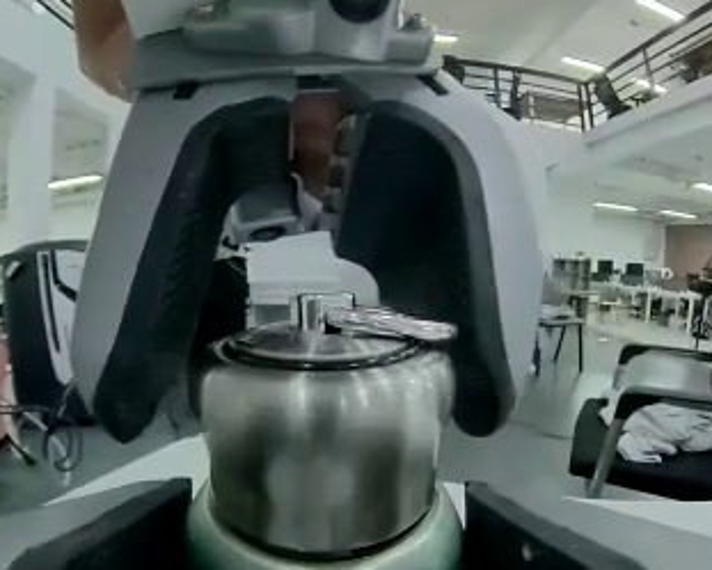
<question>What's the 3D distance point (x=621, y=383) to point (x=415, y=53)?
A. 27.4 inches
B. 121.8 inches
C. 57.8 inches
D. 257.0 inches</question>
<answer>C.</answer>
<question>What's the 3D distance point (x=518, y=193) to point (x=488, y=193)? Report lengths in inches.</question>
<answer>0.5 inches.</answer>
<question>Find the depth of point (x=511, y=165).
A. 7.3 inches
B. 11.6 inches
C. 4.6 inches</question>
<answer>C.</answer>
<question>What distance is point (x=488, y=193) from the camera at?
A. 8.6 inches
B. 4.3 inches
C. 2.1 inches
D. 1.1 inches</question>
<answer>B.</answer>
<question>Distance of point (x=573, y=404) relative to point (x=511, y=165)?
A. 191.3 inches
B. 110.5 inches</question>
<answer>B.</answer>
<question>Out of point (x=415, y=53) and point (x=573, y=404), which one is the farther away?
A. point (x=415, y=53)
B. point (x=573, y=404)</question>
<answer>B.</answer>
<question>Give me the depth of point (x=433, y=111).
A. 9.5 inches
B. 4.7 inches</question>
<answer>B.</answer>
